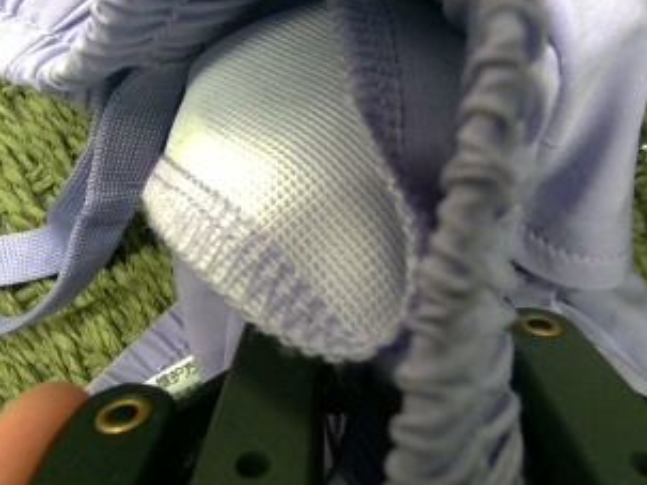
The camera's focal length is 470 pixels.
Estimate the real-world distance between the surface at (543, 349) and the garment at pixel (289, 204). [metres] Just the number.
0.045
Along the viewing direction, how far away is the garment at pixel (289, 204)? [metres] Just the number.
0.072
What's the distance from my viewpoint to the surface at (577, 366)? [metres] Just the number.
0.067
what's the real distance the surface at (577, 366) to the surface at (253, 283)
[metres] Just the number.
0.050
Tell me how far into the scene the surface at (297, 381) sits, measured from the camera. [metres] Just the number.
0.068
quick check: the surface at (5, 56) or the surface at (338, 238) closer to cam?
surface at (338, 238)
What depth does the camera see the surface at (571, 357) at? [metres] Just the number.
0.069
distance the surface at (5, 56) and the surface at (571, 357)
[metres] Just the number.
0.123
